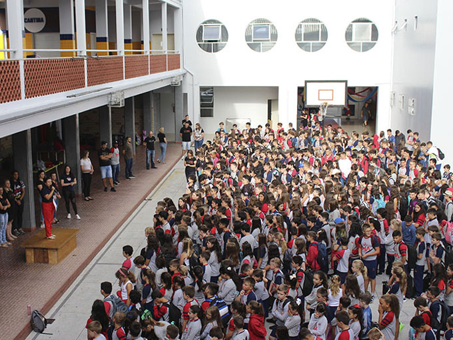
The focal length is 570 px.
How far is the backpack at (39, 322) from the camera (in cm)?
957.8
